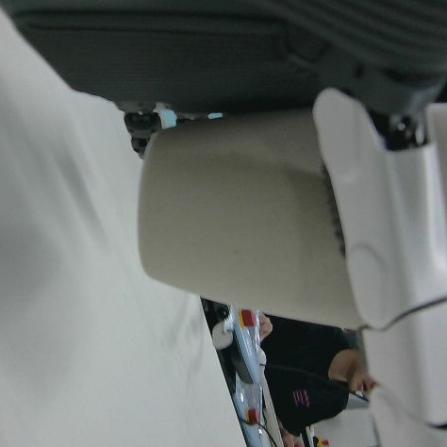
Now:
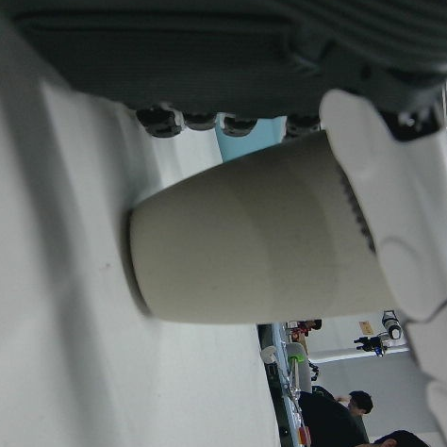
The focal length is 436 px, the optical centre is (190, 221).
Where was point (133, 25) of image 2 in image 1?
moved
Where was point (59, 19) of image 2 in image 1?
moved
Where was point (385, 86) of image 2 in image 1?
on the gripper
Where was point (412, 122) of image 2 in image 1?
on the gripper
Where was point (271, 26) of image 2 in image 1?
on the gripper
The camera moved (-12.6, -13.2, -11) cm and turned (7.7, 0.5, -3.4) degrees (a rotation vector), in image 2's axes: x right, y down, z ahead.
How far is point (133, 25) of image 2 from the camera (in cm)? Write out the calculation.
Same point in image 1: it moved, so can't triangulate
Depth ≈ 8.3 cm
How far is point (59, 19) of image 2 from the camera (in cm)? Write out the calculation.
Same point in image 1: it moved, so can't triangulate
Depth ≈ 8.6 cm
